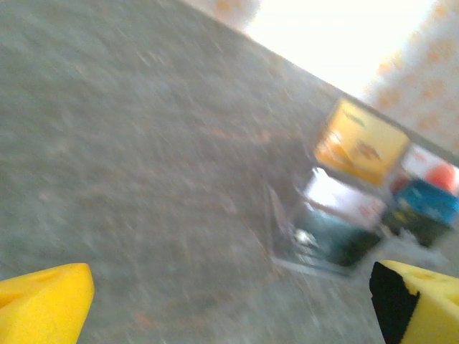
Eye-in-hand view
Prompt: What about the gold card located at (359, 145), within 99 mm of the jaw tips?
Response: Nope

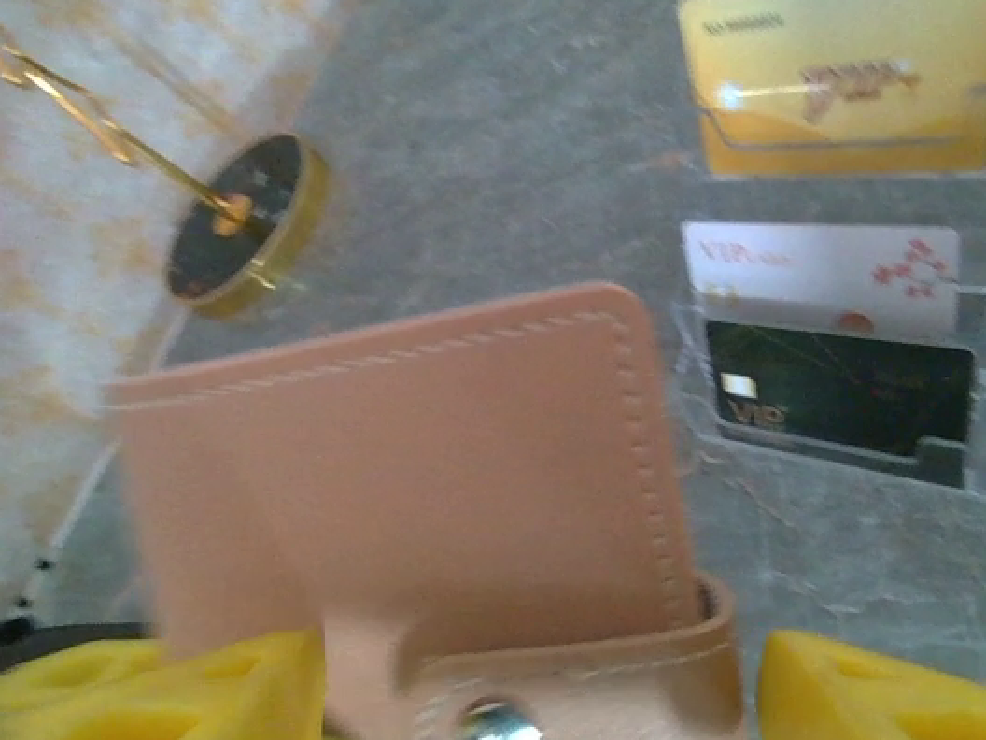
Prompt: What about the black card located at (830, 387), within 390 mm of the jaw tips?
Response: Yep

